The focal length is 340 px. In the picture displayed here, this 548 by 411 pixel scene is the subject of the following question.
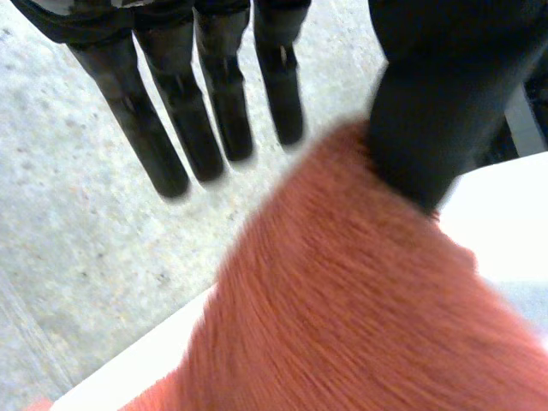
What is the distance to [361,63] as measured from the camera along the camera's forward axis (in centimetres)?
122.5

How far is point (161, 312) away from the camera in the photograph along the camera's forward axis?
25.19 inches

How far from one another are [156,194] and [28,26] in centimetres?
36.1

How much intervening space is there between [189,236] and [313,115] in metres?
0.546

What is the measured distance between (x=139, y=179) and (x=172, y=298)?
243 mm

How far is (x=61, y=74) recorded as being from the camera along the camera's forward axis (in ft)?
1.982

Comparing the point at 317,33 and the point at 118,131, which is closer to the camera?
the point at 118,131

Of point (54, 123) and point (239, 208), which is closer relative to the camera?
point (54, 123)

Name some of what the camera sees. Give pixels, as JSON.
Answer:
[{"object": "orange cloth", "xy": [342, 300]}]

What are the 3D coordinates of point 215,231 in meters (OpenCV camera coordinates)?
(-0.131, 0.051, 0.742)

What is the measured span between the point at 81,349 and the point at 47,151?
0.341 meters

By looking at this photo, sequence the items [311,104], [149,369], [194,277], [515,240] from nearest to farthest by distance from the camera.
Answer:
[515,240]
[149,369]
[194,277]
[311,104]

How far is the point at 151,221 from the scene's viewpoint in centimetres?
66.0

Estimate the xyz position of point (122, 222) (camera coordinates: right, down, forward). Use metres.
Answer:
(-0.284, 0.026, 0.626)

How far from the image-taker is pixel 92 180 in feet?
1.988

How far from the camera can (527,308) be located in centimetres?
24.5

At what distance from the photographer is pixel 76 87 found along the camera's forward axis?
0.615 m

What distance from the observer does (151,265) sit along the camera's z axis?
644 millimetres
